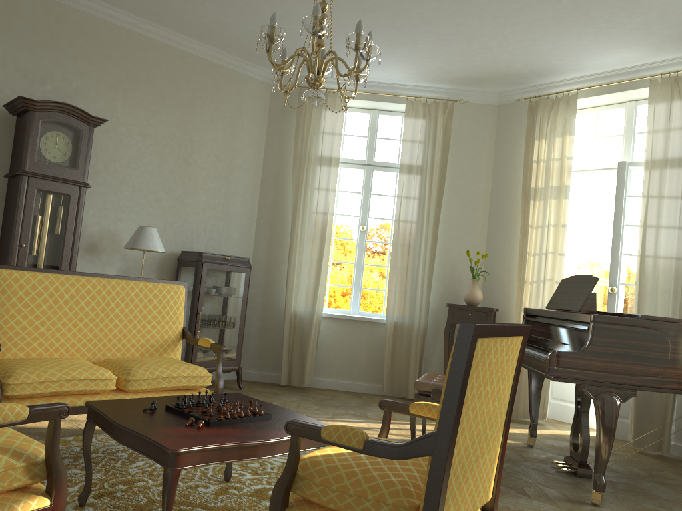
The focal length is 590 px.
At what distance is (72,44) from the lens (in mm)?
5469

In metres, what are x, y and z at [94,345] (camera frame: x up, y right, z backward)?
(-0.57, -1.56, -3.76)

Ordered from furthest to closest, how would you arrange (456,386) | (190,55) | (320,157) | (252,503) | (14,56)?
(320,157), (190,55), (14,56), (252,503), (456,386)

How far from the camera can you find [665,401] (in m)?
5.19

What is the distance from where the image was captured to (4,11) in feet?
16.7

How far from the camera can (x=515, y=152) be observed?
670 centimetres

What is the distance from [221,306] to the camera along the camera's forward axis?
600 cm

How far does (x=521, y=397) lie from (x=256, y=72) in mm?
4625

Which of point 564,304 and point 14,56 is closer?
point 564,304

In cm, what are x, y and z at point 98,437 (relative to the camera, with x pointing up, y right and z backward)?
(-121, -161, -392)

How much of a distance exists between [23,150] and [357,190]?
3.71 m

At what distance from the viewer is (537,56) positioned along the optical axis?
227 inches

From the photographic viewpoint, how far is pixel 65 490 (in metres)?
1.89

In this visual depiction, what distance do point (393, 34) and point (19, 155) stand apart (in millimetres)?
3457

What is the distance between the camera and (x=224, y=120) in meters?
6.60

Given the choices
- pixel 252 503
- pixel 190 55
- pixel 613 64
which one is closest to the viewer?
pixel 252 503

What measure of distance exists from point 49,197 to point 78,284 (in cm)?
157

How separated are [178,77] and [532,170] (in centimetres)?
389

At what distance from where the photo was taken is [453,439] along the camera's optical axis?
171 cm

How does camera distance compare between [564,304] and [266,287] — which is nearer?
[564,304]

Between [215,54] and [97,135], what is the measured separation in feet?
5.29

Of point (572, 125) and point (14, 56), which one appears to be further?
point (572, 125)

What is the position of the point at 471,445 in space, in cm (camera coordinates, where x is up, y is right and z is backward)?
(-61, 42, -189)
